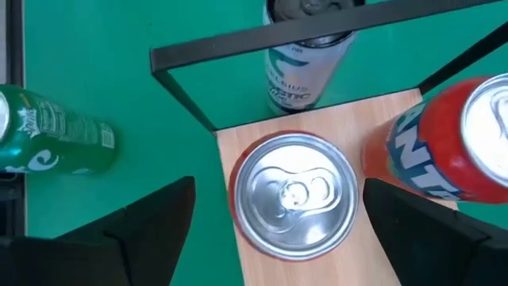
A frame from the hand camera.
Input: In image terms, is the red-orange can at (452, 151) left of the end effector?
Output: nope
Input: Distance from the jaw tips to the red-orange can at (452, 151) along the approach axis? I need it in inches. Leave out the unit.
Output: 0.6
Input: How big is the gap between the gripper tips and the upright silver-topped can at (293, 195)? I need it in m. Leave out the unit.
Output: 0.006
